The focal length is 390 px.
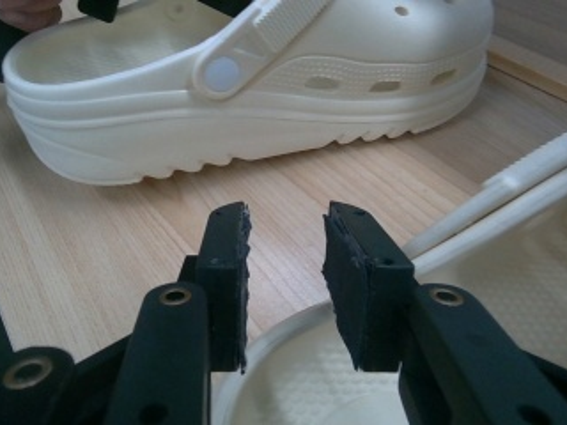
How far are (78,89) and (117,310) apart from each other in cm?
9.9

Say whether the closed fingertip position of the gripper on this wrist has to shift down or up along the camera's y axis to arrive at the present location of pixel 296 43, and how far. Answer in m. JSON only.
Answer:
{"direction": "up", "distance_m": 0.081}

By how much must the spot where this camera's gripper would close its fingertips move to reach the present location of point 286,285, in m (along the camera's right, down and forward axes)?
(0.001, 0.028, 0.066)

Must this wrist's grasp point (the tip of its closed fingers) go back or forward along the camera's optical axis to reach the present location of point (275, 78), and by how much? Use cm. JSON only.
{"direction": "forward", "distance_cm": 6.5}

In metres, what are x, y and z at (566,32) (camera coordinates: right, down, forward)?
(0.205, -0.131, 0.295)

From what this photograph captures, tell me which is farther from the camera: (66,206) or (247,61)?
(66,206)

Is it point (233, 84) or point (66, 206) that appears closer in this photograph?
point (233, 84)

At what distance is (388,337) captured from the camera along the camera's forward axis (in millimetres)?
79

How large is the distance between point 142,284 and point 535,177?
15.8 cm

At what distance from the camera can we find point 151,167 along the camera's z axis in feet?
0.615

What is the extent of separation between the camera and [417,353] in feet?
0.242

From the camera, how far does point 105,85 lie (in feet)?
0.510

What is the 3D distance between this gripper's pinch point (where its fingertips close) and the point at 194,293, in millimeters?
46

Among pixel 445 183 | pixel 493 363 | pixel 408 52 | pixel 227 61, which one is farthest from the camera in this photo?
pixel 445 183

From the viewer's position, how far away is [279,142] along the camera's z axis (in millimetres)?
205

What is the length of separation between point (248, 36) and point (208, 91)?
28 mm

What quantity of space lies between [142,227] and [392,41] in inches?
6.07

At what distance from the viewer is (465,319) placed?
68 mm

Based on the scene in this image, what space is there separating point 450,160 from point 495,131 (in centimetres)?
3.9

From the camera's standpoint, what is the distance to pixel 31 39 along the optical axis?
0.177 metres

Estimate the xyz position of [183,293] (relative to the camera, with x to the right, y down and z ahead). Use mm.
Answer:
(-19, 15, 70)

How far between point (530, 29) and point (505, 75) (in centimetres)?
6.0

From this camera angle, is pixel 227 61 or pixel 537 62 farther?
pixel 537 62

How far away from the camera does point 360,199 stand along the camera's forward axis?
209 millimetres

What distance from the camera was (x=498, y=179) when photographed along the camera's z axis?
0.111 metres

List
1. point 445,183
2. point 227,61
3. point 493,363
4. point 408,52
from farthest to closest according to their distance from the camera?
1. point 445,183
2. point 408,52
3. point 227,61
4. point 493,363

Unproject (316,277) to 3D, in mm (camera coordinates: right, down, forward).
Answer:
(15, 30, 182)
